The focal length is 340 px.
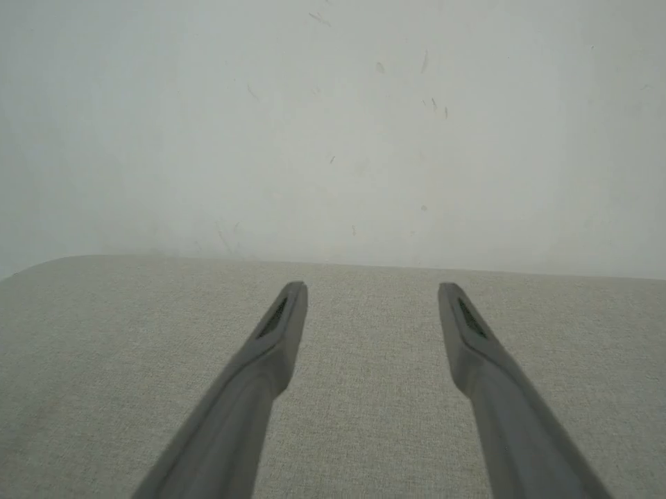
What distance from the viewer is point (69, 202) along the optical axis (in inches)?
29.59

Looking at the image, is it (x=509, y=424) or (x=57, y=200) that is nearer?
(x=509, y=424)

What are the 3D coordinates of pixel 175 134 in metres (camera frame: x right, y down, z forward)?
(-0.268, -0.197, 0.640)

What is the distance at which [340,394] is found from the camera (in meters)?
0.266

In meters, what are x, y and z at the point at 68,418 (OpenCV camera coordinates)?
(-0.206, 0.132, 0.277)

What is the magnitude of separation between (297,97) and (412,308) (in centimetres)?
38.9

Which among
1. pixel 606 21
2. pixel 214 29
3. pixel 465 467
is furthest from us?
pixel 214 29

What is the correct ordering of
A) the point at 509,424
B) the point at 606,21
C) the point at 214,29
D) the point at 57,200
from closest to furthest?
the point at 509,424, the point at 606,21, the point at 214,29, the point at 57,200

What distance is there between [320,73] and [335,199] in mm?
195

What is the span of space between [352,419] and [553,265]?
51.0cm

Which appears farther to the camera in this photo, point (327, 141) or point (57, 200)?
point (57, 200)

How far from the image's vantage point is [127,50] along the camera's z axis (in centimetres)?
60.1

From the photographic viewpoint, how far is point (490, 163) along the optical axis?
1.748 ft

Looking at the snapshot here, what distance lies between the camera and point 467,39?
481mm

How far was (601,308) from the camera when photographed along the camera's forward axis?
35.0 cm

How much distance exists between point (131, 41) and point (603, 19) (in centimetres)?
69.8

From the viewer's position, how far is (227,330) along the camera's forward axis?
0.368m

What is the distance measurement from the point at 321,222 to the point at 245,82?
0.252 metres

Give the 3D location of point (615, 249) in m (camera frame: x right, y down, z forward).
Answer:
(0.484, -0.003, 0.528)

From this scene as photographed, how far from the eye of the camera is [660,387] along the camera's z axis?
0.238 m

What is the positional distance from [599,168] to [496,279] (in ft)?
0.874

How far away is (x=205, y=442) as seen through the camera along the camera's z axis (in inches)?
2.41

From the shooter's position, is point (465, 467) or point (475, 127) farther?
point (475, 127)
